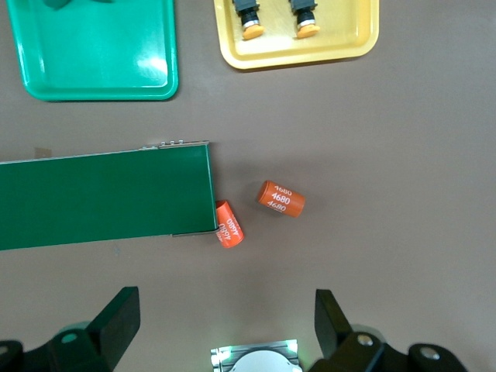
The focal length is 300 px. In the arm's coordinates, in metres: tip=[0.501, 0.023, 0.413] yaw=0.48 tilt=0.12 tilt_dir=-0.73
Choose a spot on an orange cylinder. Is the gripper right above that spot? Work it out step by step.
Orange cylinder: at (276, 197)
Where the gripper would land: (232, 168)
Error right in the image ≈ 0.078 m
Error up in the image ≈ -0.046 m
Image right, in the arm's axes = (cos(yaw), sin(yaw)) = (cos(0.48), sin(0.48)) = (0.887, 0.462)
Image up, in the arm's axes = (-sin(yaw), cos(yaw)) = (-0.462, 0.887)
Move = error right × image right + error up × image up = 0.078 × (0.887, 0.462) + (-0.046) × (-0.462, 0.887) = (0.090, -0.005) m
Target = tip + move = (0.501, 0.023) + (0.090, -0.005) = (0.591, 0.018) m
Length of the move = √(0.090² + (-0.005)²) = 0.090 m
Lined up (within 0.02 m)? 0.090 ≥ 0.02, so no
